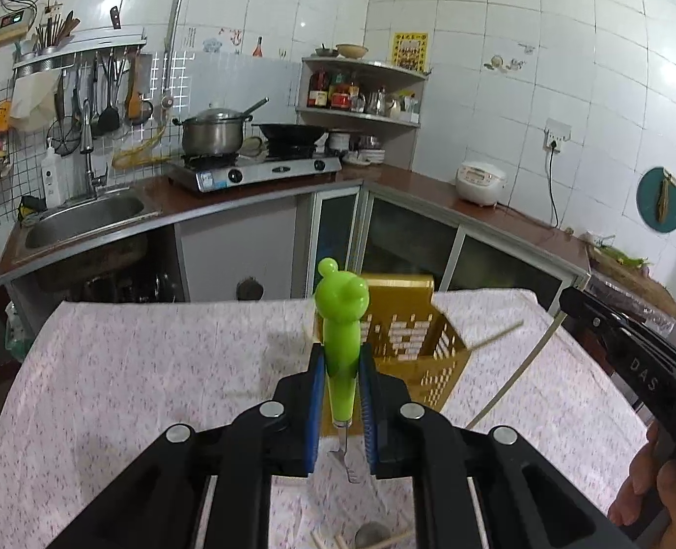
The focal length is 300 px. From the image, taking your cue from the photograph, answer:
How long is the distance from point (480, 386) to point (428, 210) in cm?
98.6

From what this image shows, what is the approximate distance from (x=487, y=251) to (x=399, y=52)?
1.445 metres

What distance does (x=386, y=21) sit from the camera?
5.010 feet

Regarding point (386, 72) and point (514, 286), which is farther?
point (386, 72)

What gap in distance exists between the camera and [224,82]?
3.974ft

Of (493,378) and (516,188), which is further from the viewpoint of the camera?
(516,188)

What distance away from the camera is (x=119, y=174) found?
1018 mm

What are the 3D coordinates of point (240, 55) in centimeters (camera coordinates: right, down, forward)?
(-49.5, -111.6, 119.0)

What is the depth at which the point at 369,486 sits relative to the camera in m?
0.264

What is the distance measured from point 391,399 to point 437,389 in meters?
0.248

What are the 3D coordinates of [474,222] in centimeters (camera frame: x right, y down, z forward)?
(55.1, -21.1, 113.1)

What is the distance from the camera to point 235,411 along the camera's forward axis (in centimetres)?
32.0

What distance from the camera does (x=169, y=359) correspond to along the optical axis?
0.367 m

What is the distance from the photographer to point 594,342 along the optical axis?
3.306 feet

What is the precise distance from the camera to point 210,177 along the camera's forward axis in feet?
3.002

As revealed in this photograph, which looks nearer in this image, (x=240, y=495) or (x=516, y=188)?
(x=240, y=495)

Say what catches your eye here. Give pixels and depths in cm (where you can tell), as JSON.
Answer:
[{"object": "metal spoon", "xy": [371, 540]}, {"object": "yellow perforated plastic utensil basket", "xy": [415, 348], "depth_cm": 36.2}, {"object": "green plastic frog-headed fork", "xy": [341, 343], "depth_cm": 10.6}, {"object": "pink flowered tablecloth", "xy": [145, 383], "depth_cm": 32.1}]

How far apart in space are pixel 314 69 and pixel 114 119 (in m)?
1.189
